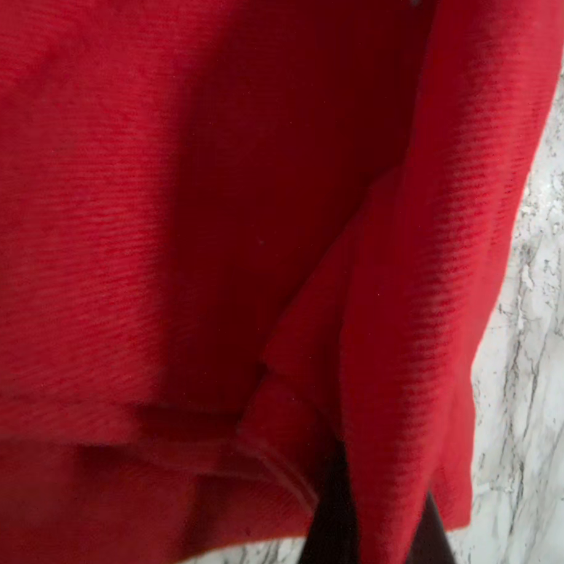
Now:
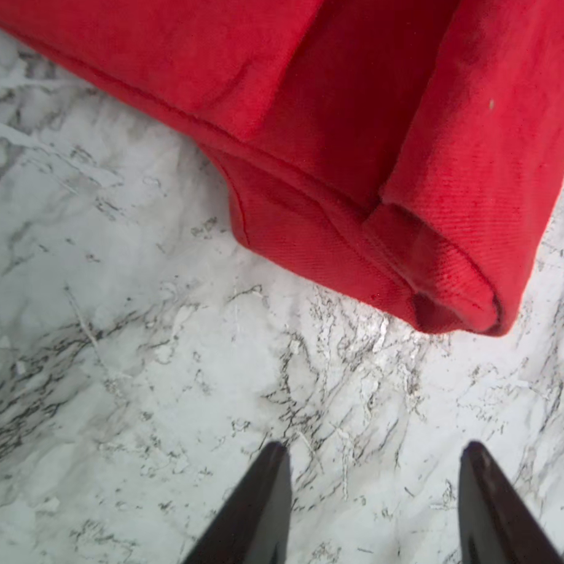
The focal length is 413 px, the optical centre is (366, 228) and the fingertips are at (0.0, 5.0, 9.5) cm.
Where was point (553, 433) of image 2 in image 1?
[522, 527]
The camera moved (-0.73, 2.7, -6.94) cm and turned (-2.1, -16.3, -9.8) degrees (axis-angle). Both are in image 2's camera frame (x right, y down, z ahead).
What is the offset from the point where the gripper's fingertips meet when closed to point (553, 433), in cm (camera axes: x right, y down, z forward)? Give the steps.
Match in image 1: (522, 527)
Lens distortion: small
Without the rotation = (522, 527) rotated by (2.1, 16.3, 9.8) degrees = (606, 580)
Parallax in y = 580 - 433 = 147 px
Pixels from centre = 580 - 228 = 352 px
Depth = (focal length * move down - pixels from centre * move ahead) / parallax = (413 * 2.7 - 352 * (-6.94)) / 147 = (1115.1 - (-2442.88)) / 147 = 3557.98 / 147 = 24.2 cm
Right of the camera: about 10.9 cm
Down from the camera: about 11.3 cm
From the fingertips = (right, down, depth) - fingertips = (10.9, 11.3, 24.2) - (0.0, 5.0, 9.5) = (10.9, 6.3, 14.7) cm
Between the fingers? no
